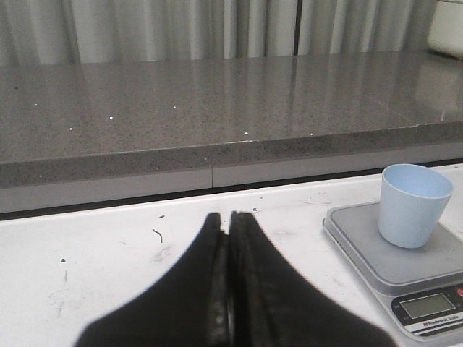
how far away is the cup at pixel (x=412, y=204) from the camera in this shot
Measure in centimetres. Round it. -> 40 cm
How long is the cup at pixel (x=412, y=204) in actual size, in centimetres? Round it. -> 10 cm
